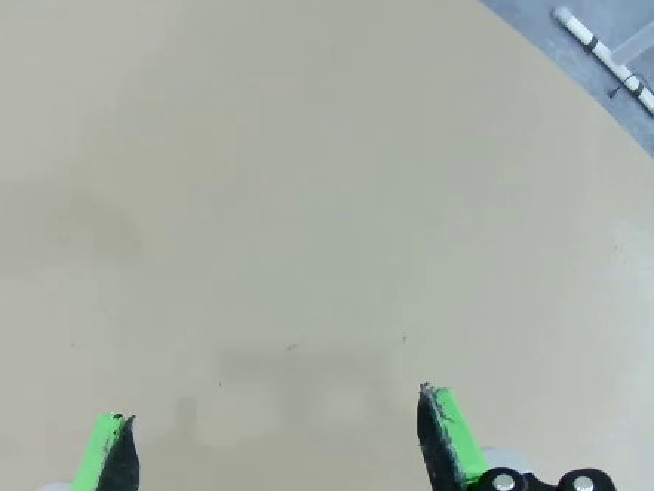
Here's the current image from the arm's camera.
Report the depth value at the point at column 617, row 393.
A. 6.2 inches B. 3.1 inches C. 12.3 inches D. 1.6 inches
C.

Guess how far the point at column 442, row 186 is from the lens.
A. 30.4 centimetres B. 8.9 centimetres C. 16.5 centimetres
A.

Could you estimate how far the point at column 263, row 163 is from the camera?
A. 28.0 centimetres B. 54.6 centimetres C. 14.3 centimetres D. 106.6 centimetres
A.

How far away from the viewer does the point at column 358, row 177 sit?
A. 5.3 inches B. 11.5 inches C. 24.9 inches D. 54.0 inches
B.

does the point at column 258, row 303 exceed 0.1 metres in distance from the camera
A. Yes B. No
A.

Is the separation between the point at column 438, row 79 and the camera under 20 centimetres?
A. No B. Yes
A.

